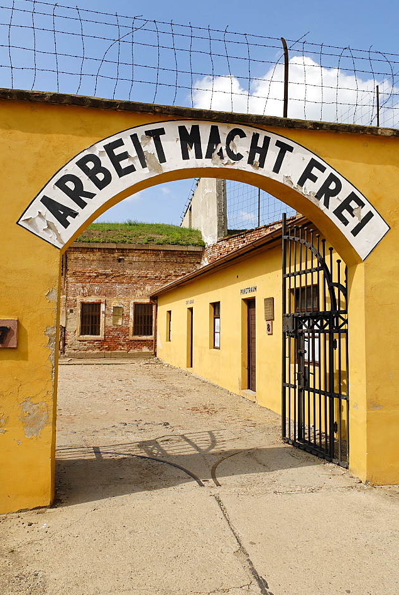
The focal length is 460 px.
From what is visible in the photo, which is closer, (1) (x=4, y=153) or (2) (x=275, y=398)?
(1) (x=4, y=153)

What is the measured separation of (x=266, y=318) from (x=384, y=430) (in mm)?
4352

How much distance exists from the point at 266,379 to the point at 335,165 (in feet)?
16.9

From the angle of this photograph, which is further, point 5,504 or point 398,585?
point 5,504

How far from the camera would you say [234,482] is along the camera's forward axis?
492cm

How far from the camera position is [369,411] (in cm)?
486

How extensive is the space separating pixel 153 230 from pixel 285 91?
65.9 ft

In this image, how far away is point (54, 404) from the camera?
4234 millimetres

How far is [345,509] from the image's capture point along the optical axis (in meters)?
4.20

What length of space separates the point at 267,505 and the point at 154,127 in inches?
148

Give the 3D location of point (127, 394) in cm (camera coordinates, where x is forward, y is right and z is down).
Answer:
(1143, -176, 237)

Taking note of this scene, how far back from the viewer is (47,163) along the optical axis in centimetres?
431

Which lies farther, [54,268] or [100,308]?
[100,308]

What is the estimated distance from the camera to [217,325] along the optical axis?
1337 centimetres

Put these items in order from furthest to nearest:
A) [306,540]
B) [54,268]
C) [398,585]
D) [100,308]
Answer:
1. [100,308]
2. [54,268]
3. [306,540]
4. [398,585]

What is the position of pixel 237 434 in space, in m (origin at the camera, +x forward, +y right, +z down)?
(7.10, 0.58, 2.09)

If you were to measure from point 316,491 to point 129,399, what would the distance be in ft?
21.5

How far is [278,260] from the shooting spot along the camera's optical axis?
8702 millimetres

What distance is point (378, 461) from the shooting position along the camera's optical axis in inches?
191

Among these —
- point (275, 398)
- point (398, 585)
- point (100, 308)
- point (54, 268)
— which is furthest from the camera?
point (100, 308)

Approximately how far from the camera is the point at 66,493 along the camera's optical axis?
4493mm

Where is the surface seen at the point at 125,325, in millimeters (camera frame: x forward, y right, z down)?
(22430, -3545, 1331)

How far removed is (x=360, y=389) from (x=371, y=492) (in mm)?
1006
